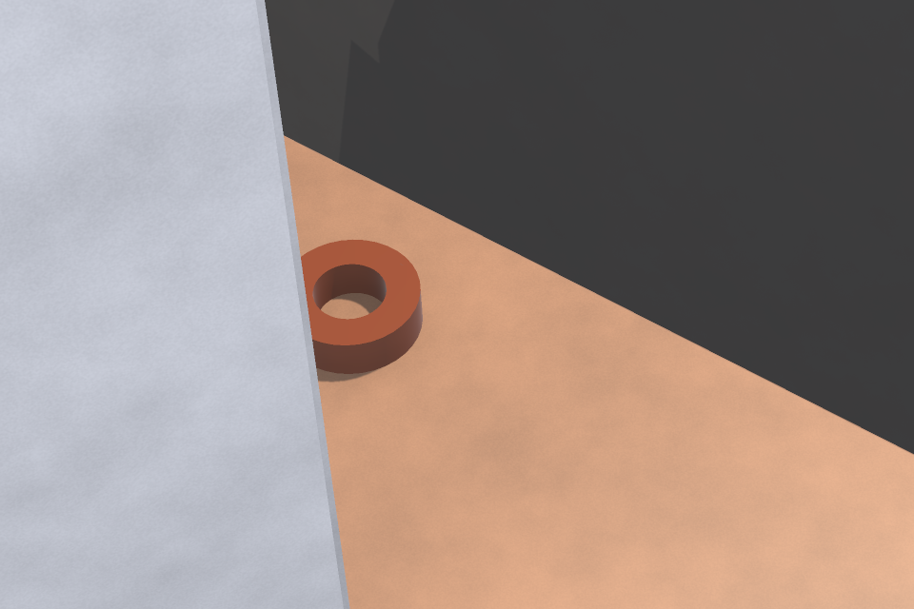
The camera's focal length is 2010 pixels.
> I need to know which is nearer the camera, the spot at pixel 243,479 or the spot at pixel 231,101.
spot at pixel 231,101
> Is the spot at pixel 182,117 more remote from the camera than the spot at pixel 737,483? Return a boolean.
false
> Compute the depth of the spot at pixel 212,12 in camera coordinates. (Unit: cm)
42.9
